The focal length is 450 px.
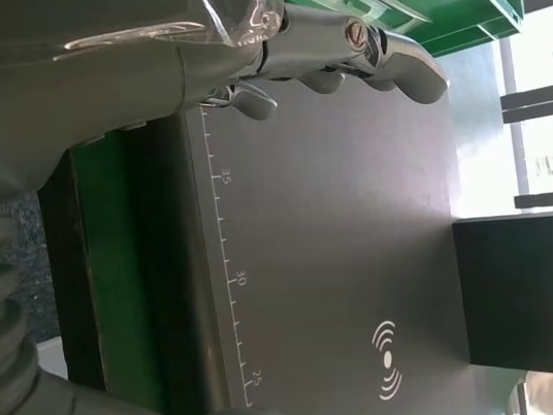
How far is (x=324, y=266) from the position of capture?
0.27 meters

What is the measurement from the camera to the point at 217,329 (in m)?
0.21

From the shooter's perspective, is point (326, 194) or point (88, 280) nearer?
point (88, 280)

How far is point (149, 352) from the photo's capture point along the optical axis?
21.4 cm

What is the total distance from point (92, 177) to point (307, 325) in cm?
13.5

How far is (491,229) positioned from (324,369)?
0.24 metres

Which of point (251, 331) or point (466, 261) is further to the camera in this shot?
point (466, 261)

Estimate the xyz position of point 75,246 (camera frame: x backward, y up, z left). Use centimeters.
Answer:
(-20.3, -1.7, 8.5)

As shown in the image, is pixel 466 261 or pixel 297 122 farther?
pixel 466 261

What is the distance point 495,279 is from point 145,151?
34.5cm

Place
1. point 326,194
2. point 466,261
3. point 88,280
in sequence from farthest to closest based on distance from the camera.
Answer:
point 466,261
point 326,194
point 88,280

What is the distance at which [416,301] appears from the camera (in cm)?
35.7

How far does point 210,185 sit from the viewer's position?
0.686 feet

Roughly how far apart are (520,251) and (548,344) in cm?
8.7

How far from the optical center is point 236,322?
0.700ft

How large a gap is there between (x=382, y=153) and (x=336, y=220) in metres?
0.09

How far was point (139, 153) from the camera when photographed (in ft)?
0.69

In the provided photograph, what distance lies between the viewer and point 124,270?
0.690 ft

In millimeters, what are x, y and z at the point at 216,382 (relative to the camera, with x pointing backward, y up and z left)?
(-206, -78, 26)

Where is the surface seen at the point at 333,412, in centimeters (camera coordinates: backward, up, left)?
(-26.1, -12.0, -3.4)

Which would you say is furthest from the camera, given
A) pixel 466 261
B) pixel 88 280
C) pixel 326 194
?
pixel 466 261

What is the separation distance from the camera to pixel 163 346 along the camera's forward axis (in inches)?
8.45

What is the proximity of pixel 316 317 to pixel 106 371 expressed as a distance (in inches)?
4.38
